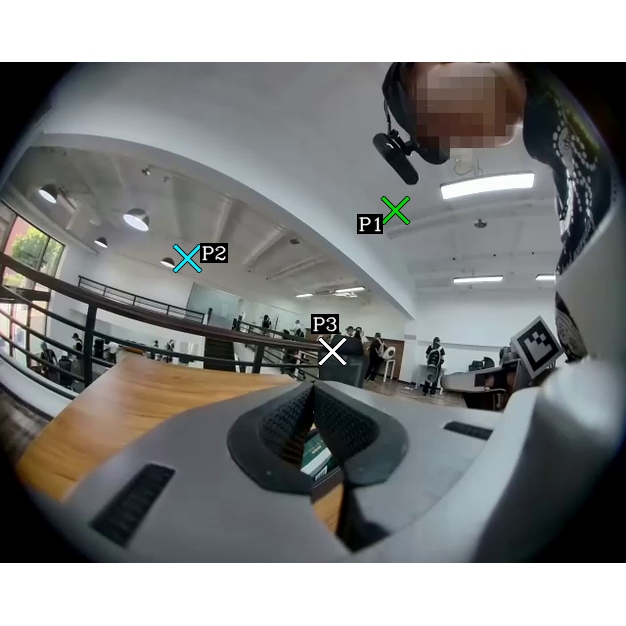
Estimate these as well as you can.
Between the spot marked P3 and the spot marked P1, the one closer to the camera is the spot marked P3.
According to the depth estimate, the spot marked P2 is 4.75 m from the camera.
